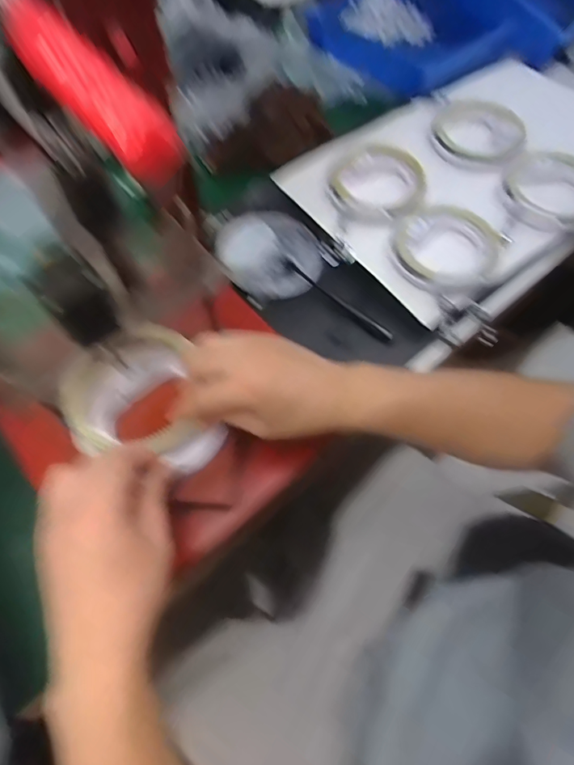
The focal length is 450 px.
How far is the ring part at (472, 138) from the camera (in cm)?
66.3
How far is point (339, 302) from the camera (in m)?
0.555
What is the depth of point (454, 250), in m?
0.547
